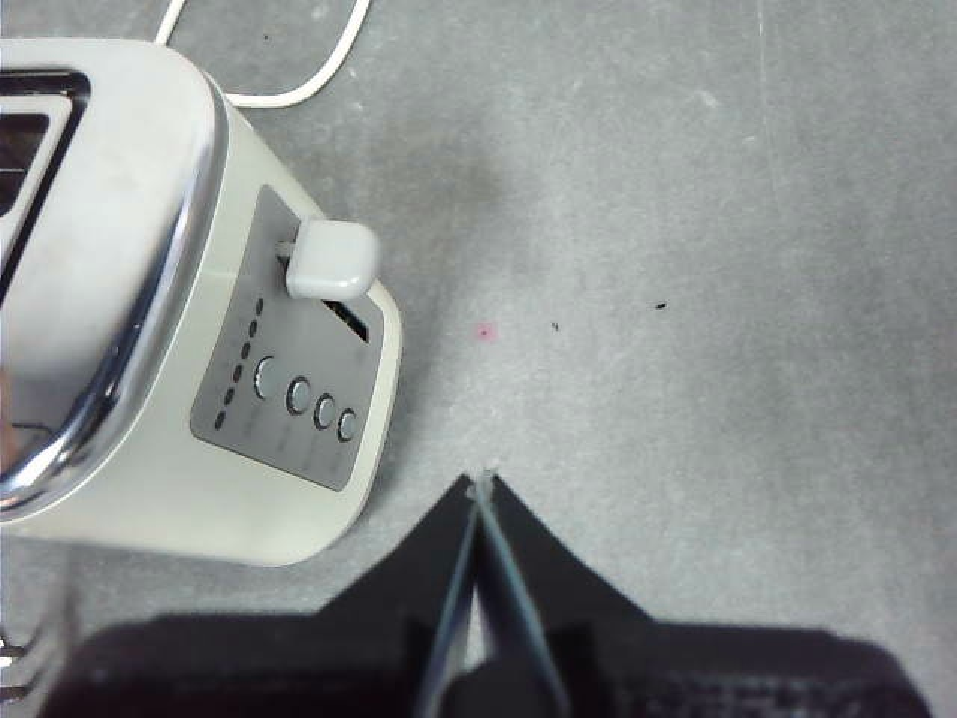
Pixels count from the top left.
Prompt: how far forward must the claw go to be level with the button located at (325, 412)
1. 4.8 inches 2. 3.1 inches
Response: 1

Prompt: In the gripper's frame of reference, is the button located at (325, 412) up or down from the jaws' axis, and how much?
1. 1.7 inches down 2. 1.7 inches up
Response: 1

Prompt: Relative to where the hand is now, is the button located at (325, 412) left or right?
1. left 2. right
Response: 1

